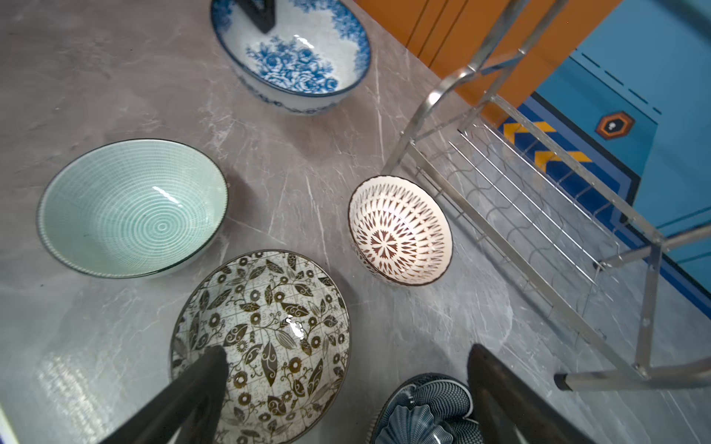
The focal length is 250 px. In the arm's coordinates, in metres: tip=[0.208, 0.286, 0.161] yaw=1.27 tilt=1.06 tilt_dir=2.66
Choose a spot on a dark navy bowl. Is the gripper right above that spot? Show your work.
Dark navy bowl: pixel (427, 411)
Going straight down, the gripper lands at: (300, 373)
Offset right in the image ~ 0.110 m
Offset up in the image ~ -0.023 m
Image right, in the arm's axes = (cos(yaw), sin(yaw)) = (cos(1.27), sin(1.27)) = (0.296, 0.955)
Image up, in the arm's axes = (-sin(yaw), cos(yaw)) = (-0.955, 0.296)
Move = offset right * image right + offset up * image up = 0.110 * (0.296, 0.955) + (-0.023) * (-0.955, 0.296) = (0.055, 0.098) m
New position = tip + move = (0.208, 0.286) + (0.055, 0.098) = (0.263, 0.384) m
Length of the move = sqrt(0.055**2 + 0.098**2) = 0.112 m
Lined up (within 0.02 m)? 0.112 >= 0.02, so no
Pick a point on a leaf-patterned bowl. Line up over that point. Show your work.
Leaf-patterned bowl: pixel (266, 342)
Going straight down, the gripper lands at: (300, 373)
Offset right in the image ~ -0.031 m
Offset up in the image ~ 0.022 m
Image right, in the arm's axes = (cos(yaw), sin(yaw)) = (cos(1.27), sin(1.27)) = (0.296, 0.955)
Image up, in the arm's axes = (-sin(yaw), cos(yaw)) = (-0.955, 0.296)
Move = offset right * image right + offset up * image up = -0.031 * (0.296, 0.955) + 0.022 * (-0.955, 0.296) = (-0.030, -0.023) m
New position = tip + move = (0.208, 0.286) + (-0.030, -0.023) = (0.178, 0.263) m
Length of the move = sqrt((-0.030)**2 + (-0.023)**2) = 0.038 m
Lined up to begin with (within 0.02 m)? 0.038 >= 0.02, so no
